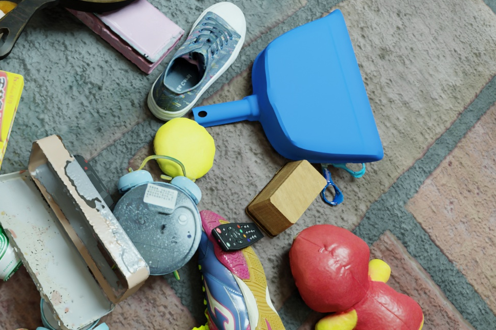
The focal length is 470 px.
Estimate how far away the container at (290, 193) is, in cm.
68.7
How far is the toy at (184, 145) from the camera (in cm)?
67.7
